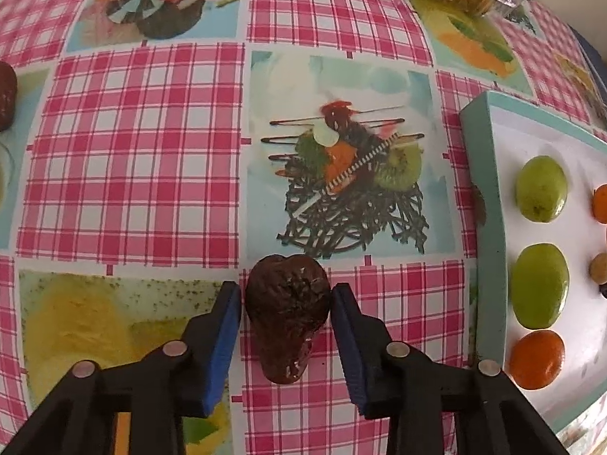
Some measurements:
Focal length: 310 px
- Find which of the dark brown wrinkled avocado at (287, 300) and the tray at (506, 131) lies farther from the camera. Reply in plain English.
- The tray is further.
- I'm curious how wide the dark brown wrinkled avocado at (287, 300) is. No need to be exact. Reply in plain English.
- It's about 0.03m across.
